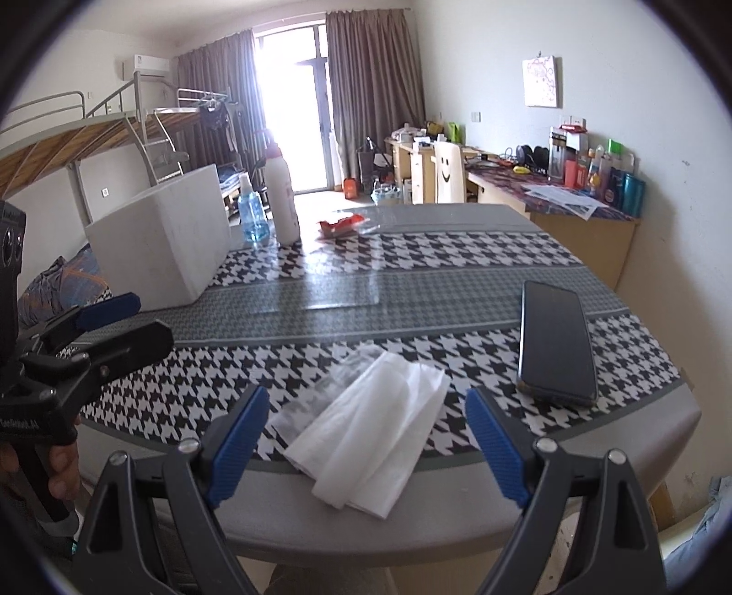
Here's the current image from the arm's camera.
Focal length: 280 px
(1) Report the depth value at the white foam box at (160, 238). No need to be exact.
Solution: Its depth is about 10 in.
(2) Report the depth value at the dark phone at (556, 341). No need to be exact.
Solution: Its depth is about 8 in.
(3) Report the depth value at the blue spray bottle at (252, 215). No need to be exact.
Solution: Its depth is about 18 in.
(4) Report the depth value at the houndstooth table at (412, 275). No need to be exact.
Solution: Its depth is about 13 in.
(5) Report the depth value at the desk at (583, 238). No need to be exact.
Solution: Its depth is about 25 in.
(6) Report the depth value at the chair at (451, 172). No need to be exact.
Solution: Its depth is about 41 in.
